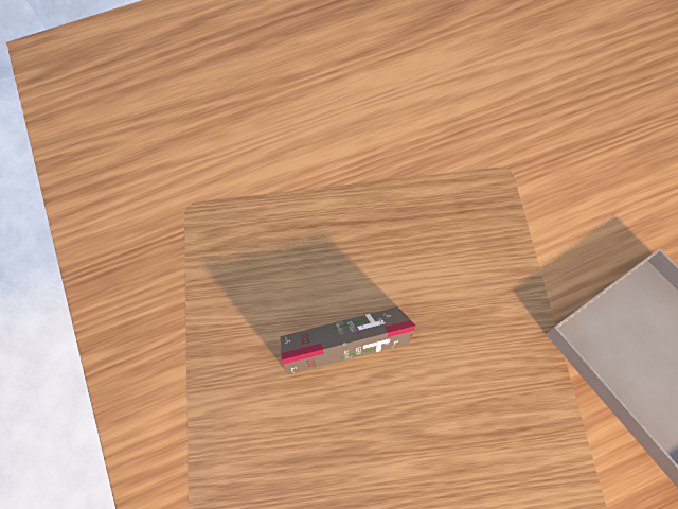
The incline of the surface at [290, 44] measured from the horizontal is 0 deg.
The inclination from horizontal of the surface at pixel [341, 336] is 58 deg.
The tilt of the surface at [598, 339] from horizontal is 0 deg.
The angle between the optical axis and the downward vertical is 23 deg.
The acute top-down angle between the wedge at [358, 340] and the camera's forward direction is 78 deg.
